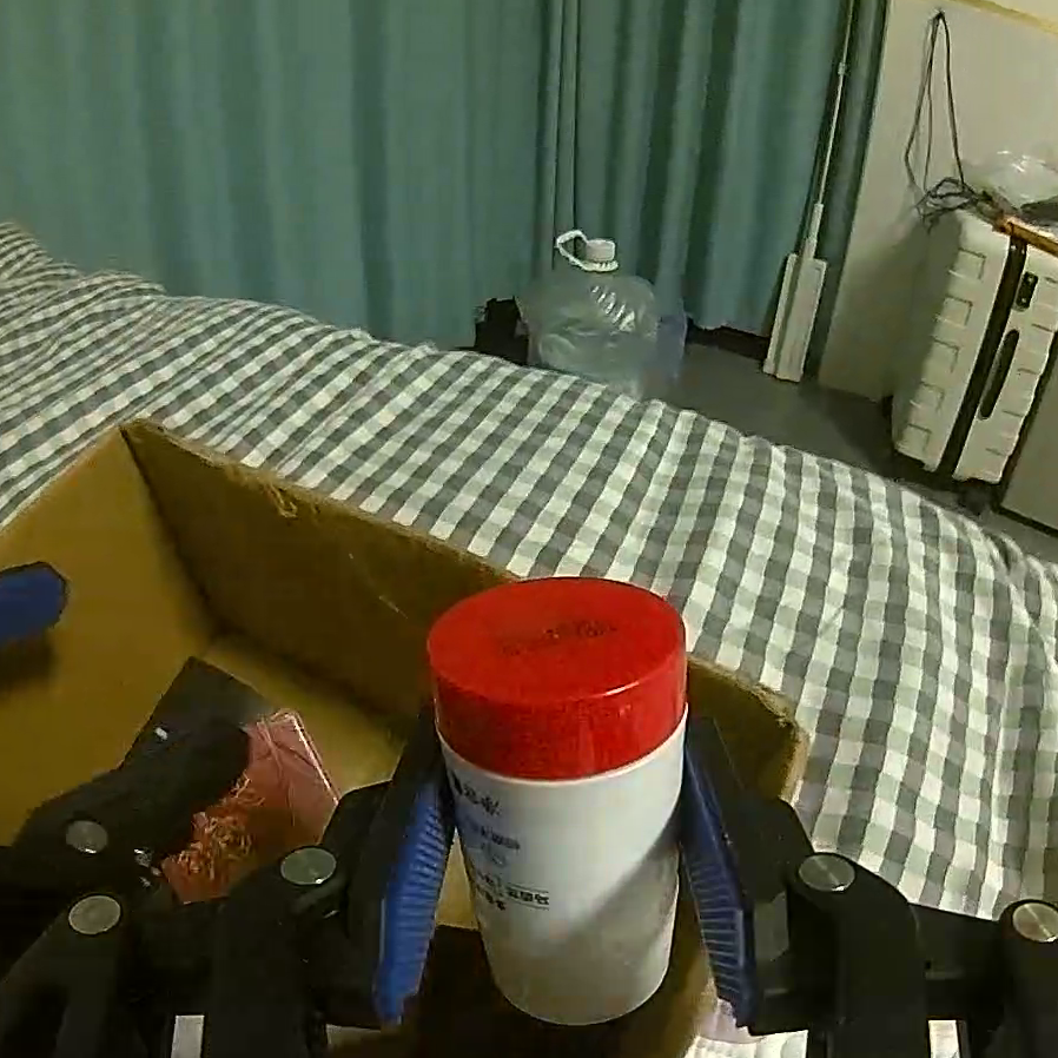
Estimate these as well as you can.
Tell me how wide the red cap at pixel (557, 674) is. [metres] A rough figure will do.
Somewhere near 0.03 metres.
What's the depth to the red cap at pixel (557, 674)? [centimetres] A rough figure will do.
The camera is 9 centimetres from the red cap at pixel (557, 674).
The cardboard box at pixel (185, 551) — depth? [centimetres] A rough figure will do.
Roughly 24 centimetres from the viewpoint.
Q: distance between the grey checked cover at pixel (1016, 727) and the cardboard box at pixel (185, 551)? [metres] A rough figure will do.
Close to 0.33 metres.
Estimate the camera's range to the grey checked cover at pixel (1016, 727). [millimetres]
Maybe 250 millimetres.
